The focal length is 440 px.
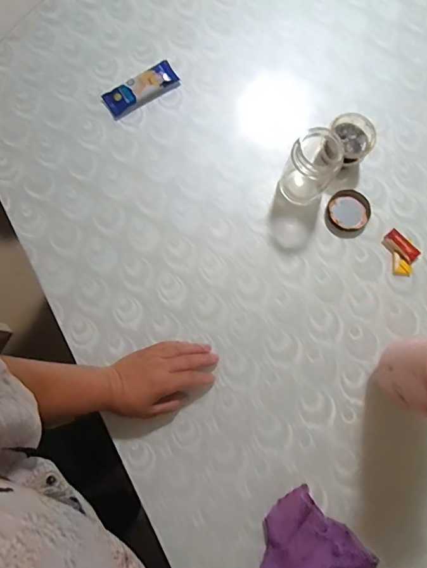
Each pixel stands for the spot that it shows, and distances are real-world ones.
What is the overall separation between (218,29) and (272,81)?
5.11 inches

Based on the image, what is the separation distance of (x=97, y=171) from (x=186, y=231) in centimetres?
16.2

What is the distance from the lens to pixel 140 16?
2.414 feet

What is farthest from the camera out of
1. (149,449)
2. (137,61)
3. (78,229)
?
(137,61)

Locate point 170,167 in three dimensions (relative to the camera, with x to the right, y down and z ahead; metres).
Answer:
(-0.066, -0.179, 0.670)

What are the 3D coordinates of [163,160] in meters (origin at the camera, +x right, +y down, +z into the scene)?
(-0.078, -0.191, 0.673)

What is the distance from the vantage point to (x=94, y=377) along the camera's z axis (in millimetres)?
526

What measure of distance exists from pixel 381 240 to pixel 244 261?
8.42 inches

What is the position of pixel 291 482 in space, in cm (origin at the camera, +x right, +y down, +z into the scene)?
(10.4, 26.3, 57.9)

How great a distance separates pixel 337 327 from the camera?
0.628 metres

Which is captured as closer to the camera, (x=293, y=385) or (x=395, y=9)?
(x=293, y=385)

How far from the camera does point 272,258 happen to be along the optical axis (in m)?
0.638

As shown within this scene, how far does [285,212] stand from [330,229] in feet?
0.237

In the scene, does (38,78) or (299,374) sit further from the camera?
(38,78)

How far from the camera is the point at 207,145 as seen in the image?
2.260 feet

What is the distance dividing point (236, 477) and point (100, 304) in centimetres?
30.2

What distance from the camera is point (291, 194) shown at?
67.3 cm

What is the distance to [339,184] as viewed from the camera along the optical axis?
0.672 metres

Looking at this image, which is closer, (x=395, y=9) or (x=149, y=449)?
(x=149, y=449)

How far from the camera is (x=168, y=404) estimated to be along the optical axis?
57.2cm

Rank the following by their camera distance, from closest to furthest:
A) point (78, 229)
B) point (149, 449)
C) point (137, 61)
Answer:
point (149, 449) < point (78, 229) < point (137, 61)

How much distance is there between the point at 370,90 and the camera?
2.406 ft

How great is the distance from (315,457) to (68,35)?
75.1cm
